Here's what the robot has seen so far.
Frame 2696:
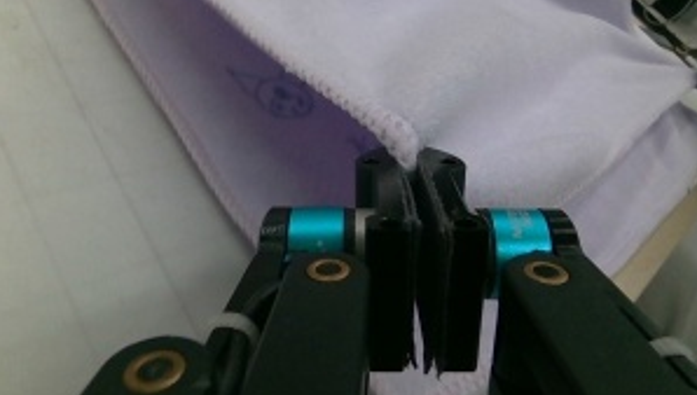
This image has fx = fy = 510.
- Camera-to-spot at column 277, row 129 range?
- Around 5.8 inches
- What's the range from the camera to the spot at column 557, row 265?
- Around 2.8 inches
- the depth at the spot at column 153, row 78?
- Around 5.6 inches
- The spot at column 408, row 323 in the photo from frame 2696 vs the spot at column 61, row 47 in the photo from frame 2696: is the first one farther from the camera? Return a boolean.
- False
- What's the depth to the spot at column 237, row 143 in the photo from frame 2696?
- Around 5.5 inches
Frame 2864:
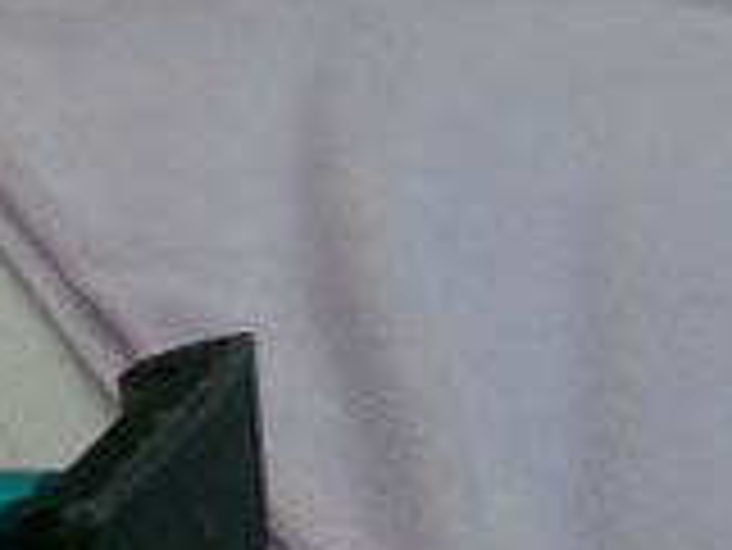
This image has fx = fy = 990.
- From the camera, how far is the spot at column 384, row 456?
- Around 7.1 inches
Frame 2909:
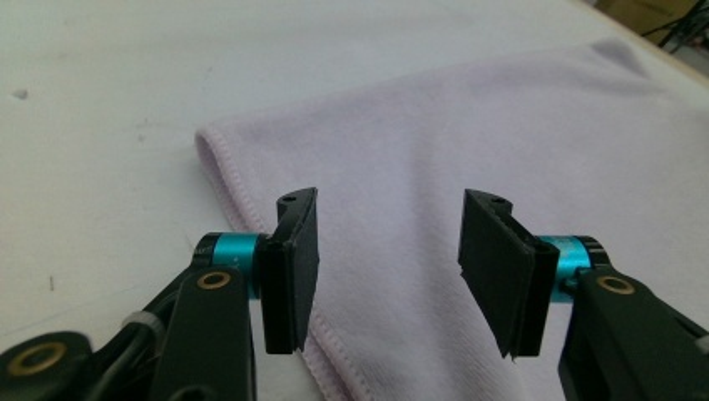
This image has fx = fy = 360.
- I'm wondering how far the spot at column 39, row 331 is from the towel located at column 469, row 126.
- Around 8.6 inches
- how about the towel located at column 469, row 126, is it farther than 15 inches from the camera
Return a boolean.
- False
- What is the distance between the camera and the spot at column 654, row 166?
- Around 9.6 inches
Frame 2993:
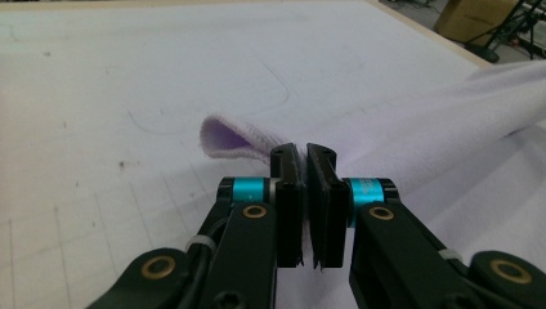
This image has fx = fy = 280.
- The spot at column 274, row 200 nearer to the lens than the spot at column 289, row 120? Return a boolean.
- True
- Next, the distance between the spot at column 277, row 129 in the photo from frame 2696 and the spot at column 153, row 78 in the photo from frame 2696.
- Around 1.5 inches
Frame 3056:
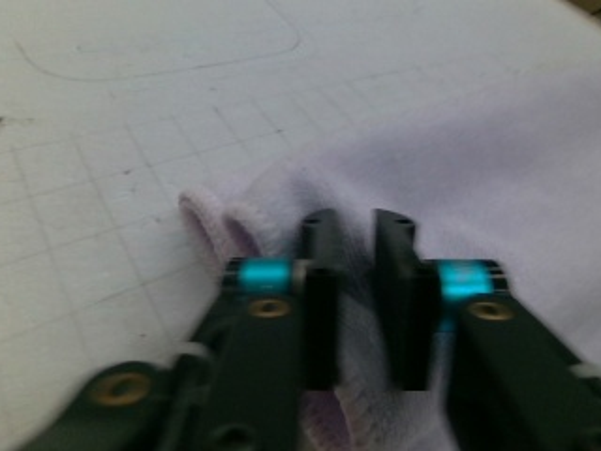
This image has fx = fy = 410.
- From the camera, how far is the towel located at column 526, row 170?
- Around 7.2 inches
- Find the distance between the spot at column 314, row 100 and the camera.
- Around 8.2 inches
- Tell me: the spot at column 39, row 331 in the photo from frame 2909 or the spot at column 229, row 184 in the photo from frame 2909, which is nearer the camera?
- The spot at column 39, row 331 in the photo from frame 2909
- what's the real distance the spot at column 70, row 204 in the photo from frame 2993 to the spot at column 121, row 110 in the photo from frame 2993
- Around 3.4 inches
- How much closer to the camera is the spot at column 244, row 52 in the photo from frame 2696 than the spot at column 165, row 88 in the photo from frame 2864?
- 4.2 inches
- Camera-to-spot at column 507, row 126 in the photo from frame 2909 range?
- Around 9.2 inches
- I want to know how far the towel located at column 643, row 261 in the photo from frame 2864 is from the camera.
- Around 9.6 inches
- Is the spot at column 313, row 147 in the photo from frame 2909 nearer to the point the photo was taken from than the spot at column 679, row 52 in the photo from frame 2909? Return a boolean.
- True
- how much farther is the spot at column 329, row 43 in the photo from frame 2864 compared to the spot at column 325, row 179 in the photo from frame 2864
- Around 2.2 inches
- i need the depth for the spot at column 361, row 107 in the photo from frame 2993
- Around 11.1 inches
